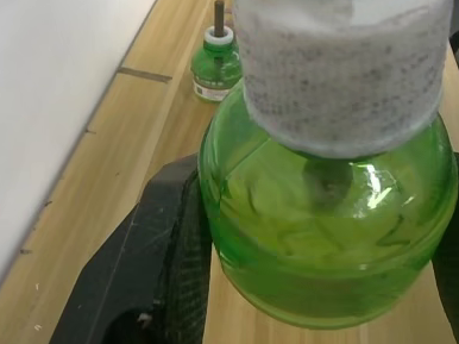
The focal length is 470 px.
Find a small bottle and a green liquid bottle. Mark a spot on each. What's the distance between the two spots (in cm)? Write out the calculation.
Small bottle: pixel (218, 72), depth ≈ 35.9 cm
Green liquid bottle: pixel (322, 241), depth ≈ 6.7 cm
Offset in the image plane ≈ 7.2 cm
Depth offset = 35.9 − 6.7 = 29.2 cm
Distance = √(offset in the image plane² + depth offset²) = √(7.2² + 29.2²) = 30.1 cm
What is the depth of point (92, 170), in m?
0.310
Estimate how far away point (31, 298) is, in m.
0.243
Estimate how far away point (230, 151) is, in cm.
7.2
